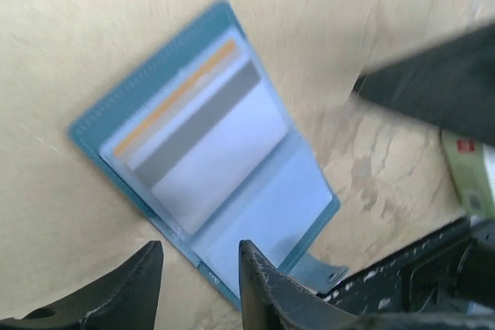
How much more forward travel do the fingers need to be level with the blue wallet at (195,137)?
5.6 cm.
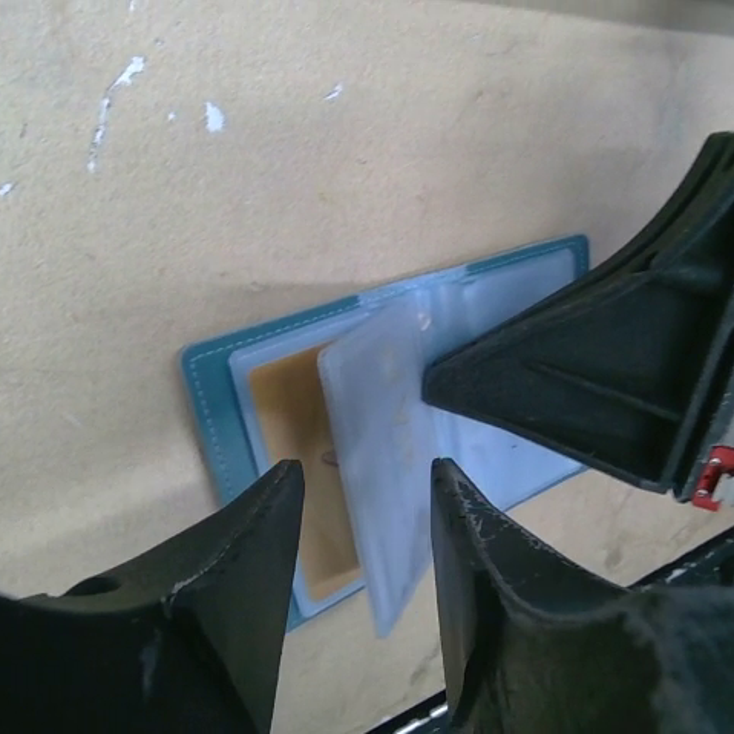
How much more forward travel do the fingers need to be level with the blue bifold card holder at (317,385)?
4.3 cm.
